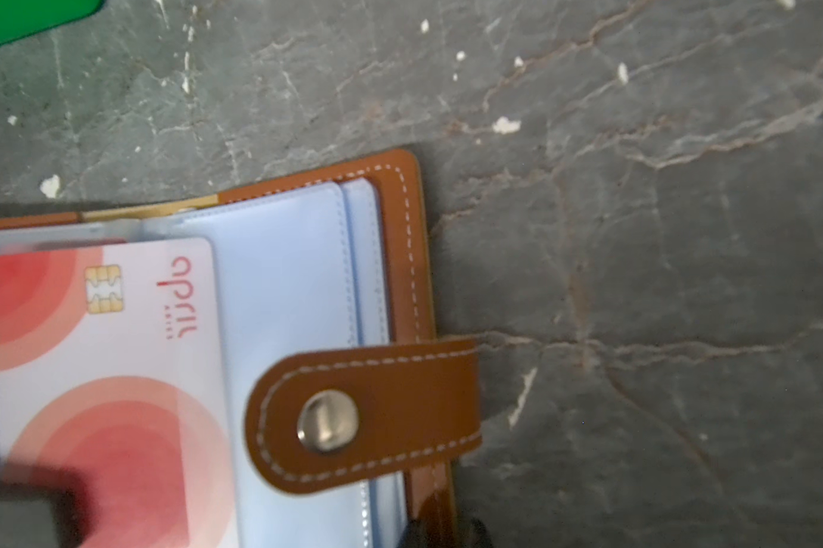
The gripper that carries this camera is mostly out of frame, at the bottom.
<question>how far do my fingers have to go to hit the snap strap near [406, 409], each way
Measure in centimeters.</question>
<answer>left by 0.6, up by 3.9, back by 0.3</answer>
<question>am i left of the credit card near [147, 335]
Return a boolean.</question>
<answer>false</answer>
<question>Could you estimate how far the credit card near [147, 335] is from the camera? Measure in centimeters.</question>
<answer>10.1</answer>
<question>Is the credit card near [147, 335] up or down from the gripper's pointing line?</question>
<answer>up</answer>
